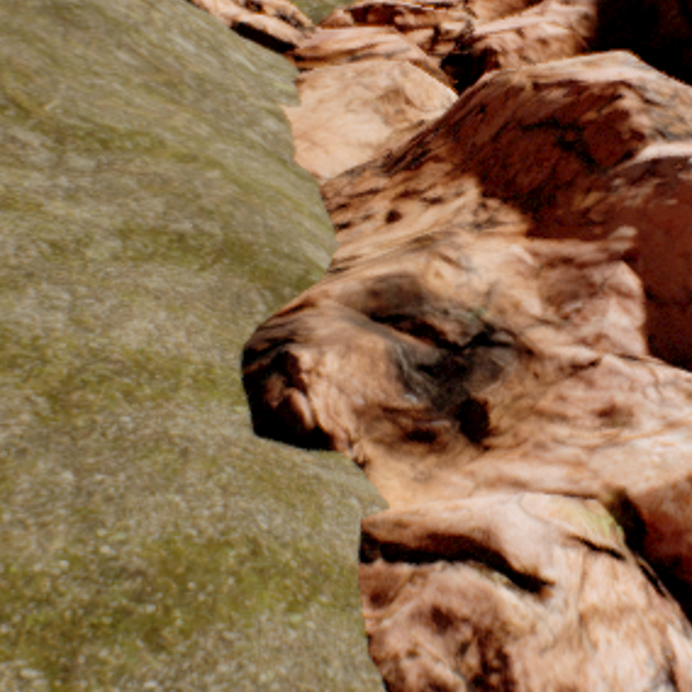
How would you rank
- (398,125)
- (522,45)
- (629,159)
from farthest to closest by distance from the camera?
(522,45) → (398,125) → (629,159)

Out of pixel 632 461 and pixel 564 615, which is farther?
pixel 632 461

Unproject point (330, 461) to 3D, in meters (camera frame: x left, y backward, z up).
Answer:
(0.09, -10.42, -1.39)

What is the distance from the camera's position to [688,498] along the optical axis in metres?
8.81

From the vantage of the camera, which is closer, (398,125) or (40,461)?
(40,461)

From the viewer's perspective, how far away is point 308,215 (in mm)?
16070

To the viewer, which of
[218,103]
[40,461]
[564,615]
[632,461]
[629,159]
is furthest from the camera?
[218,103]

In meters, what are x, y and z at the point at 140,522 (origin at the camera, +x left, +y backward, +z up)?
(1.85, -8.42, -1.61)

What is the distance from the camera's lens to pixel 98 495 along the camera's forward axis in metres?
8.57

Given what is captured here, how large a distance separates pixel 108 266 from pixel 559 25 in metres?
22.8

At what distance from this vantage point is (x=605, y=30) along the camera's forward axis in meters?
29.8

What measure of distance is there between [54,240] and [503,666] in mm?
8173

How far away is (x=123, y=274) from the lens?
11746mm

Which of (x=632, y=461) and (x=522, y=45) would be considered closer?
(x=632, y=461)

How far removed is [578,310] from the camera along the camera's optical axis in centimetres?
1179

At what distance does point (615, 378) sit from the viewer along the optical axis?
10716mm

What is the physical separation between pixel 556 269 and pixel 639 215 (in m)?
1.70

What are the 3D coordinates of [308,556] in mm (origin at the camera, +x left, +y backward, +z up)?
(286, -8880, -2140)

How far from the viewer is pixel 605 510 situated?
908 centimetres

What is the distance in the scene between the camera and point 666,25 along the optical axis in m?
29.8

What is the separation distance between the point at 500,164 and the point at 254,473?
336 inches

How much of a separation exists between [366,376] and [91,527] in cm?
407

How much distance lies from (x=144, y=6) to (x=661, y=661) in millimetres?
20133
